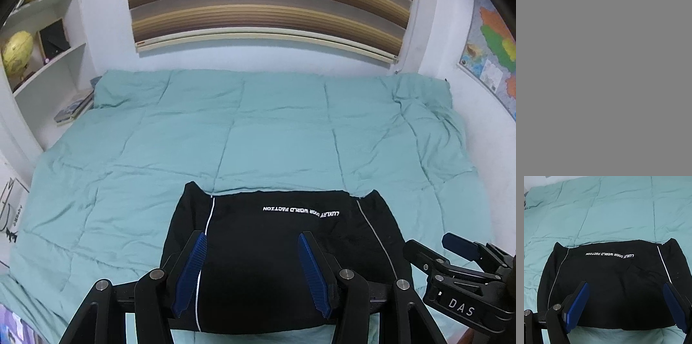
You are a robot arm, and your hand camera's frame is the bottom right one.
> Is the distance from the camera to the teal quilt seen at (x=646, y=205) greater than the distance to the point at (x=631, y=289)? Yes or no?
yes
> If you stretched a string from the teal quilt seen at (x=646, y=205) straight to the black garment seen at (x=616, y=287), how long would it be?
47.2 cm
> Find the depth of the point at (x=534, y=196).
82.0 cm
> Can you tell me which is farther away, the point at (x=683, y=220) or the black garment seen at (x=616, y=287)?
the point at (x=683, y=220)
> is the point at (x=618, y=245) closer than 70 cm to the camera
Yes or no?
yes
